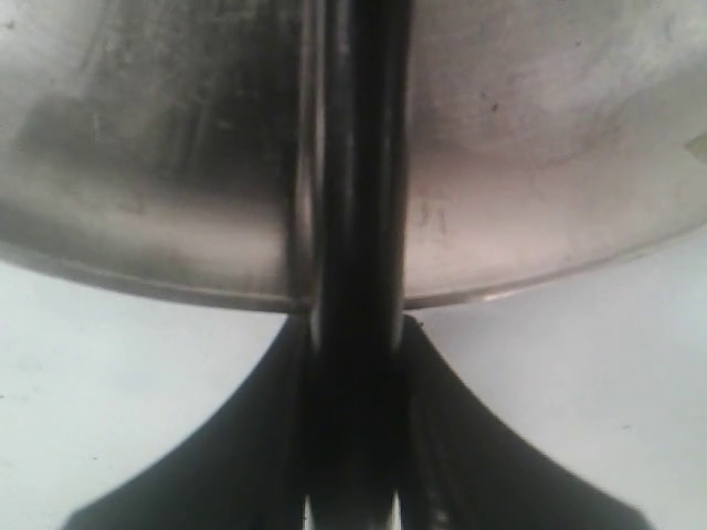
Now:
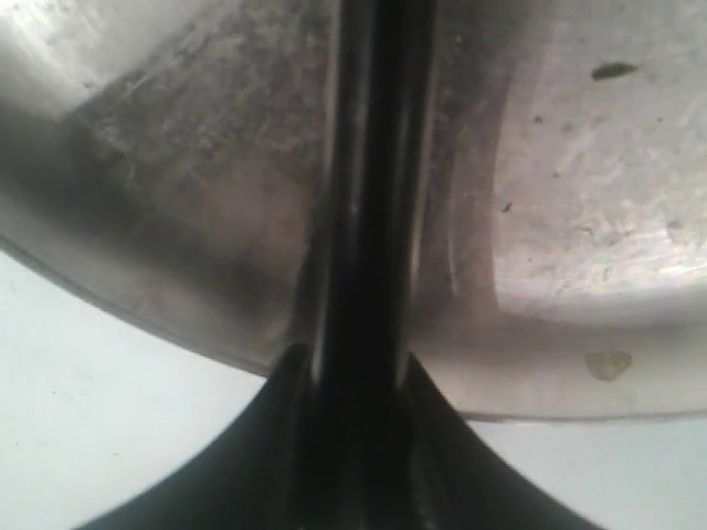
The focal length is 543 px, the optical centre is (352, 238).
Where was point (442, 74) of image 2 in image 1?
out of view
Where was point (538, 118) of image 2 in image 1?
out of view
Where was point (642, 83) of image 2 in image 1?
out of view
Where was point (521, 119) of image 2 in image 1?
out of view
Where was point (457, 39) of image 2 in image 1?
out of view
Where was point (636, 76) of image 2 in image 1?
out of view
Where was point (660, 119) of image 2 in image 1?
out of view
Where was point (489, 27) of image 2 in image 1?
out of view
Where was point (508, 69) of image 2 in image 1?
out of view
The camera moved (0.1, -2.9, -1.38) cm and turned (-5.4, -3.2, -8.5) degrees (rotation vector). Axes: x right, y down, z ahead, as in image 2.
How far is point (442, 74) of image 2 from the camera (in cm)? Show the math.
Match in image 1: out of view, so can't triangulate
Estimated depth ≈ 10.6 cm
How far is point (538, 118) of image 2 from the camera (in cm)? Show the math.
Match in image 1: out of view, so can't triangulate
Estimated depth ≈ 11.1 cm
